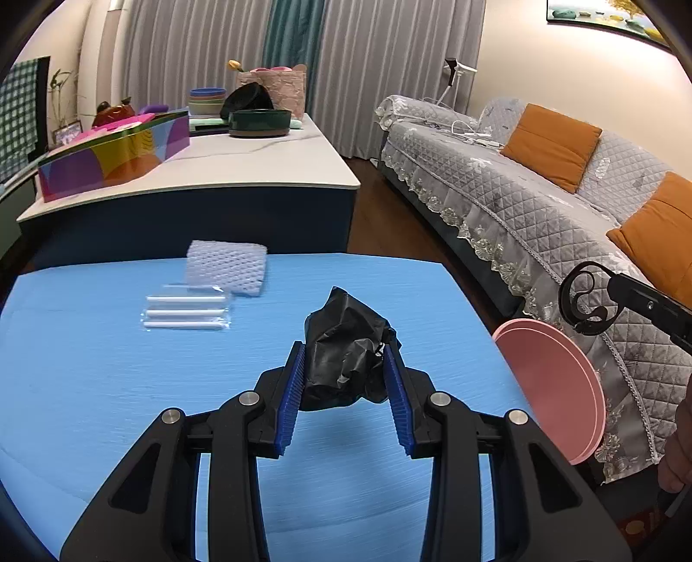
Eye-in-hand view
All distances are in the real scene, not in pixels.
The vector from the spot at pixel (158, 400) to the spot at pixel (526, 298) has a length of 755 mm.
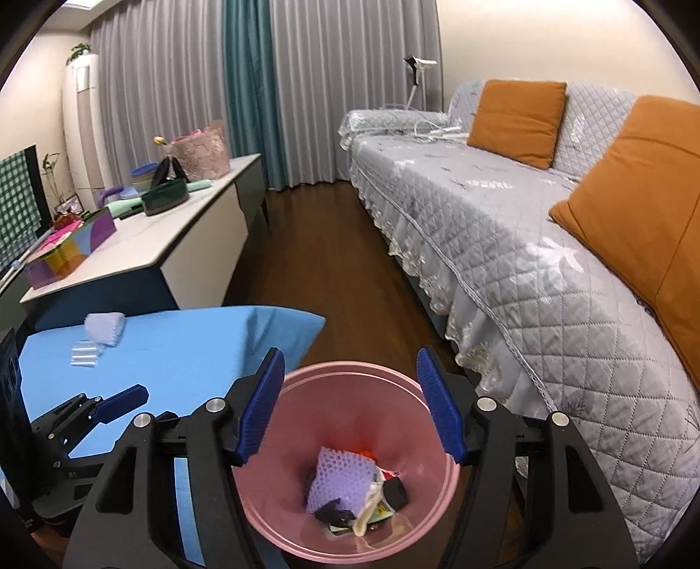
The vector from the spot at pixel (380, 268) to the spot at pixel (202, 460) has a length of 992 mm.
